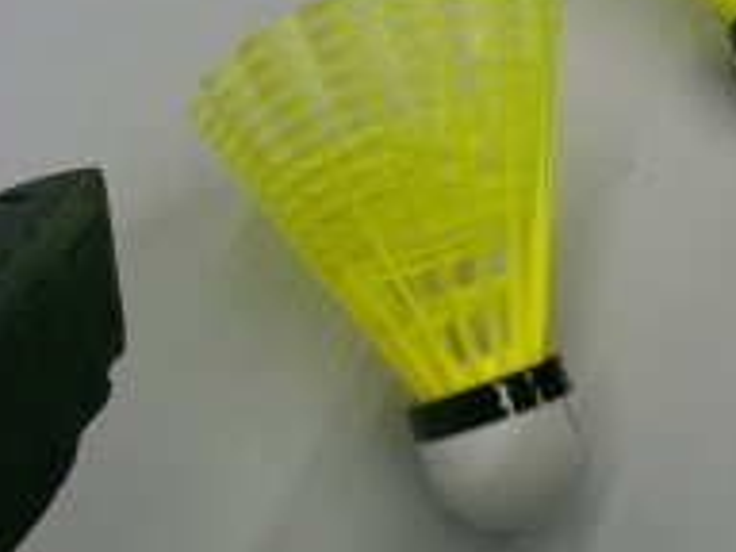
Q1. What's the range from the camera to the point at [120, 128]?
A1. approx. 175 mm

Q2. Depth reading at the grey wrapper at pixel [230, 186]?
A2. I can't find the grey wrapper in this picture.

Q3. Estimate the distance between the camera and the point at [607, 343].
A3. approx. 157 mm

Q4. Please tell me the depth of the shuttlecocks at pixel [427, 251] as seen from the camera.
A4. approx. 129 mm

